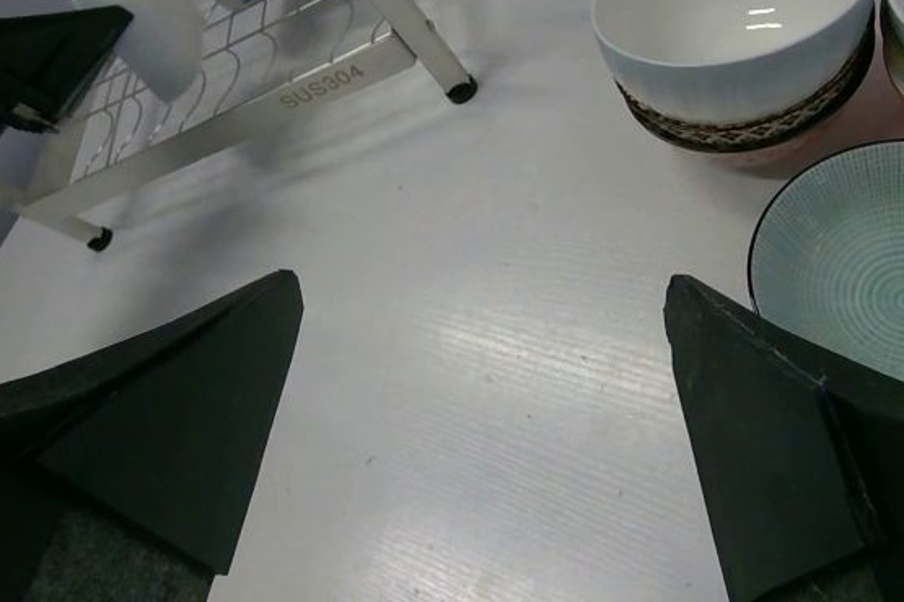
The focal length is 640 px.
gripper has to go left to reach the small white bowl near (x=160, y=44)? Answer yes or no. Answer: yes
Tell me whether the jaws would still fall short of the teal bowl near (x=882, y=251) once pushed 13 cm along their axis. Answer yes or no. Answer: no
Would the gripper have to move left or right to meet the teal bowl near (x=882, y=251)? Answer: right
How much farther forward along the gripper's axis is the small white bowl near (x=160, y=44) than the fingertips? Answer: approximately 298 mm
